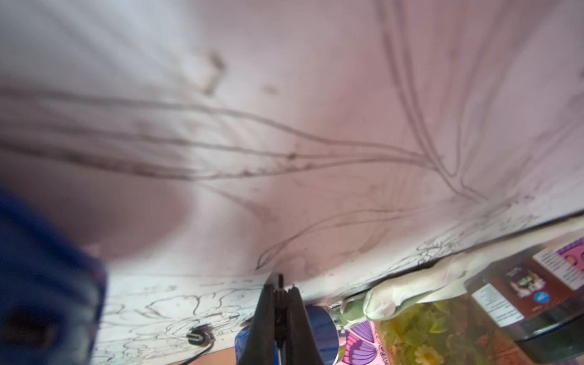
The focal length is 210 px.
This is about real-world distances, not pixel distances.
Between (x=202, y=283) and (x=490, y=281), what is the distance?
22.1 cm

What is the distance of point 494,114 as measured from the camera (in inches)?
1.91

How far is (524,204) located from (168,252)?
153 millimetres

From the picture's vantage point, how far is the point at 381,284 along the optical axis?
14.5cm

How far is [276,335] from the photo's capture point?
0.069 meters

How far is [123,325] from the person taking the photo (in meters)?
0.082

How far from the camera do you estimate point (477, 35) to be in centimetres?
3.5

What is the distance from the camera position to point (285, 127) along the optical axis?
37mm

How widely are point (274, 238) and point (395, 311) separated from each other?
0.141m

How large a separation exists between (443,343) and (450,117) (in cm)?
27.2

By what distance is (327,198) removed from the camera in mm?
54

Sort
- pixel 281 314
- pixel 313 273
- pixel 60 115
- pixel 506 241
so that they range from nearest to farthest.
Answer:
pixel 60 115 < pixel 281 314 < pixel 313 273 < pixel 506 241

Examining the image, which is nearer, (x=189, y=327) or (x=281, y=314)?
(x=281, y=314)

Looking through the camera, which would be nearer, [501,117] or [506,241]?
[501,117]

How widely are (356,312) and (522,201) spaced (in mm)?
120

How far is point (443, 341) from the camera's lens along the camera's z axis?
22.5 cm

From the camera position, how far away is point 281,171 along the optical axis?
0.043 m

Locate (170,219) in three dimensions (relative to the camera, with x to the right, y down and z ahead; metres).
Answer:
(-0.026, 0.007, 0.043)

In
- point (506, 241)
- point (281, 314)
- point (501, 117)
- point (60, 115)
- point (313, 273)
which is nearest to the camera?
point (60, 115)

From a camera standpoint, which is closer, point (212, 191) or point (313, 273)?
point (212, 191)

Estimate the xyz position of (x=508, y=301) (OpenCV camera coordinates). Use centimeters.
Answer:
(16.2, 8.3, 16.9)

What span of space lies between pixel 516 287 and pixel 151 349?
0.848ft

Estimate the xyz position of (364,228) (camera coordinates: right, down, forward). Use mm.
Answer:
(25, 15, 75)
